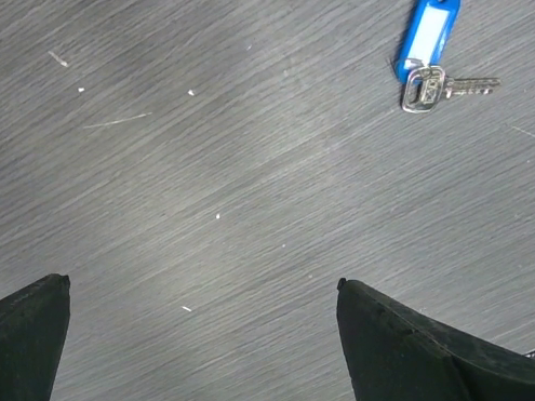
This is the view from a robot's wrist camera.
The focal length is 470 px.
the blue key depth estimate:
22.4cm.
L/R of the blue key w.r.t. gripper:
Right.
